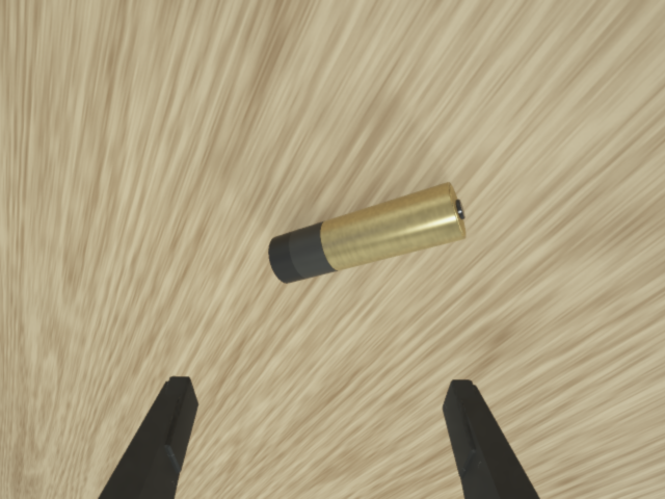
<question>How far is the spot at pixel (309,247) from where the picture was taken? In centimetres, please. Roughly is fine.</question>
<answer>~14 cm</answer>
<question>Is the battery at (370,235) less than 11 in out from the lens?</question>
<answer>yes</answer>
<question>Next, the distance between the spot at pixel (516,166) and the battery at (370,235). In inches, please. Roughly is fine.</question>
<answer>~2 in</answer>
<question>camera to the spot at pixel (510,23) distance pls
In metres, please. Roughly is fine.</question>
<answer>~0.11 m</answer>
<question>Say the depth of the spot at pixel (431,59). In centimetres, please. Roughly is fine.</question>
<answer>~12 cm</answer>
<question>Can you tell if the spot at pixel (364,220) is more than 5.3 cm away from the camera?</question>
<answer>yes</answer>
